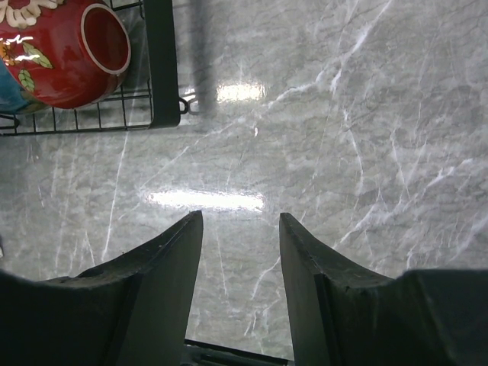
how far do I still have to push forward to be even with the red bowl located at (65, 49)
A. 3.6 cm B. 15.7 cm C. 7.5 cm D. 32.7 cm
B. 15.7 cm
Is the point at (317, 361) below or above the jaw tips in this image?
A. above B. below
B. below
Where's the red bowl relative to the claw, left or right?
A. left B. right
A. left
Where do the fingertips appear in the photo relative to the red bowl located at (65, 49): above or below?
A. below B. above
A. below
